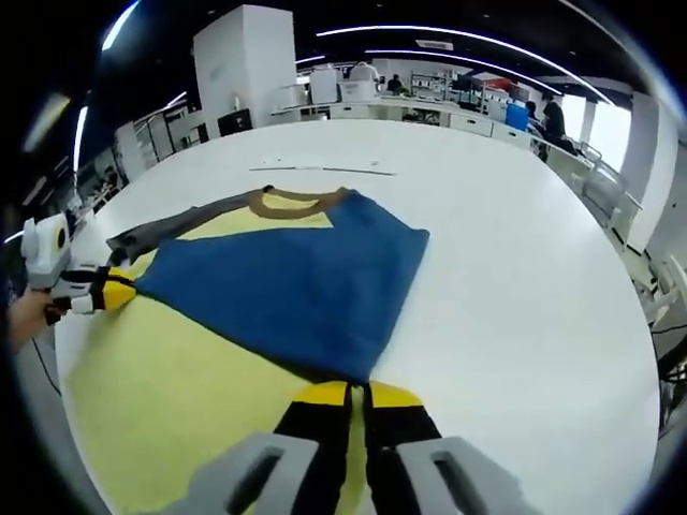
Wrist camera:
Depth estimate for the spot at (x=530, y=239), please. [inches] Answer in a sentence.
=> The depth of the spot at (x=530, y=239) is 8.1 inches.
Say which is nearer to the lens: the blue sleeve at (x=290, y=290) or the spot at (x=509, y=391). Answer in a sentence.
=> Measured from the camera, the closer of the blue sleeve at (x=290, y=290) and the spot at (x=509, y=391) is the spot at (x=509, y=391).
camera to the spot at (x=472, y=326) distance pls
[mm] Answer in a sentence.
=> The z-distance from the camera to the spot at (x=472, y=326) is 141 millimeters.
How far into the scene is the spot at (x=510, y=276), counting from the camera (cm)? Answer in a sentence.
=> From the viewpoint of this photo, the spot at (x=510, y=276) is 17.1 centimeters away.
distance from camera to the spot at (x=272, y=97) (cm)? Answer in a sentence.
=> In camera coordinates, the spot at (x=272, y=97) has a depth of 195.1 centimeters.
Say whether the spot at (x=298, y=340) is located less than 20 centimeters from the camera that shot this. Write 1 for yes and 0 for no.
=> 1
